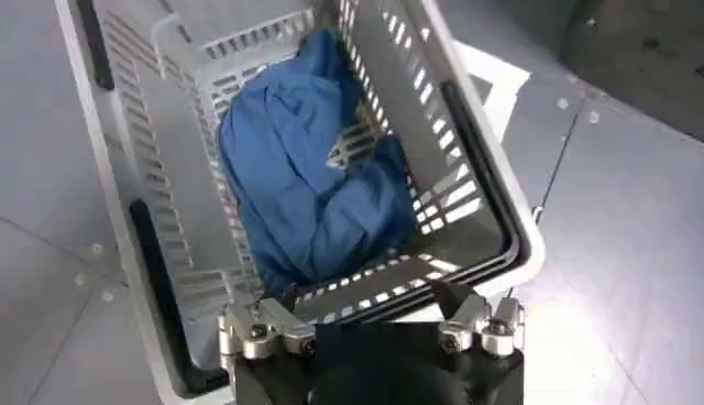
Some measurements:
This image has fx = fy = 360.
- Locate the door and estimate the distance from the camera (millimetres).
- I don't see a door.
- At which pixel can you see the blue cloth, and how far away, in millimetres?
- (307, 187), 533 mm
- Find the distance between the surface at (128, 129) and the camera. In millimetres, please. Tell me briefly.
- Close to 348 mm.
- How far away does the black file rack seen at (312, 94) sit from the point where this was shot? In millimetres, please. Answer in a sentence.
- No black file rack in view, so I can't say.
- Compute the depth of the surface at (487, 203) in camera coordinates. In millimetres, please. Tell me briefly.
- 324 mm.
